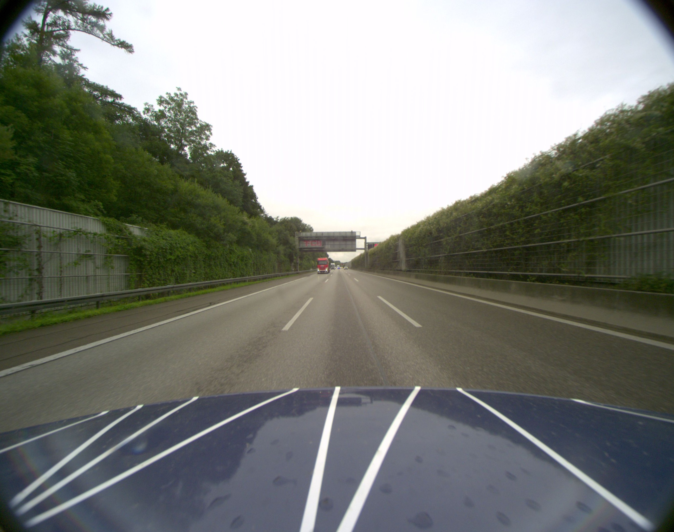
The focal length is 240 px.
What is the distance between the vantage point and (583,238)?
6696mm

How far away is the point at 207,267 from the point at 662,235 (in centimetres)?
2396

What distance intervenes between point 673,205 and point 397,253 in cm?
2357

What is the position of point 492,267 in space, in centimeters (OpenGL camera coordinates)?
(703, 3, -1083)

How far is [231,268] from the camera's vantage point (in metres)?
25.1

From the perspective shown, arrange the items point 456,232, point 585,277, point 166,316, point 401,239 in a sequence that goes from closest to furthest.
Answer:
point 585,277
point 166,316
point 456,232
point 401,239

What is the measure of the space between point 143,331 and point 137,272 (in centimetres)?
947

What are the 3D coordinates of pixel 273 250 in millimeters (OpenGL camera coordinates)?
(-11780, 3301, -42979)

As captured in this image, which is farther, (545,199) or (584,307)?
(545,199)

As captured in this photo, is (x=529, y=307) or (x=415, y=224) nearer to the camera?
(x=529, y=307)

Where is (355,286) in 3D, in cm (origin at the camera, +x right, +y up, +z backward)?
(130, -141, -1852)

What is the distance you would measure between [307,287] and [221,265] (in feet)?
32.5

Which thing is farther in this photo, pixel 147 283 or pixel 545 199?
pixel 147 283

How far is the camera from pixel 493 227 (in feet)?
34.9

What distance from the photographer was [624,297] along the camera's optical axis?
16.7 ft

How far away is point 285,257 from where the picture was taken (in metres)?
49.1

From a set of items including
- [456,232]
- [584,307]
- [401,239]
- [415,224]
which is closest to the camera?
[584,307]

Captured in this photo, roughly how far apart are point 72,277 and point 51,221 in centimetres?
246

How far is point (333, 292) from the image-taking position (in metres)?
15.1

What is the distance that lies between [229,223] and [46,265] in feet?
47.0

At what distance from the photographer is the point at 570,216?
7012 mm

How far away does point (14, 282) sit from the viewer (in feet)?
27.5

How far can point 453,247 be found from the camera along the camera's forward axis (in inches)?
543
